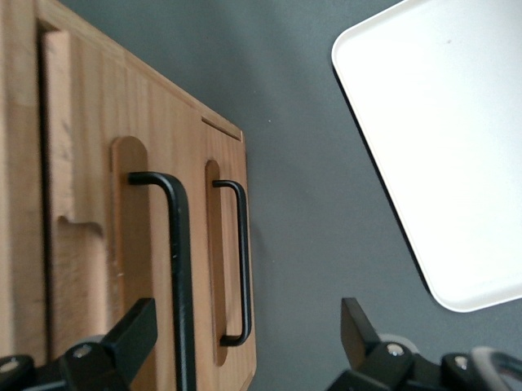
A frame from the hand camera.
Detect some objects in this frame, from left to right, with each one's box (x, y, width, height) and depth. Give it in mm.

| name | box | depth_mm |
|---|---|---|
| wooden cabinet | [0, 0, 255, 391] | 144 |
| white tray | [332, 0, 190, 312] | 380 |

